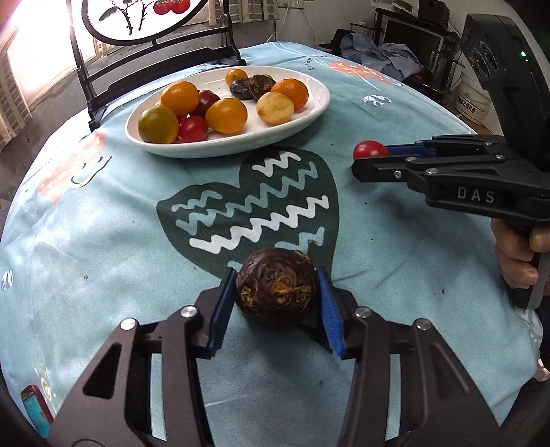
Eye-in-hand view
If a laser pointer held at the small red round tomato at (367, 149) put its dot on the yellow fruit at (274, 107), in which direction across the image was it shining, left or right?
left
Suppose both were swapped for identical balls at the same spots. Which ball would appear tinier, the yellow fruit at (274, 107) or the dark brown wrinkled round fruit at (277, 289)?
the yellow fruit
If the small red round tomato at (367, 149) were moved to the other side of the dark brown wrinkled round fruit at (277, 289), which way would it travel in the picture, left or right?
left
